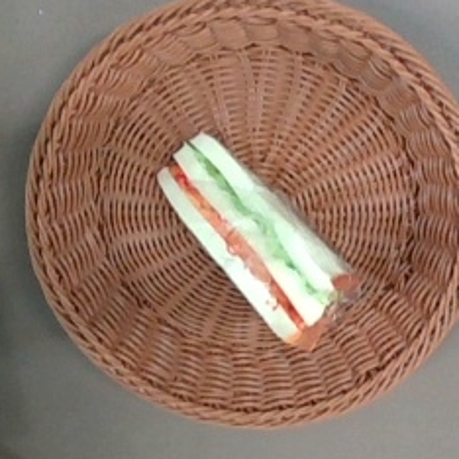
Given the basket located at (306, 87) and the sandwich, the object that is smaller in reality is the sandwich.
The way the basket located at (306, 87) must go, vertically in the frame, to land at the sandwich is down.
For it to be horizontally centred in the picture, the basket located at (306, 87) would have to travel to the left.
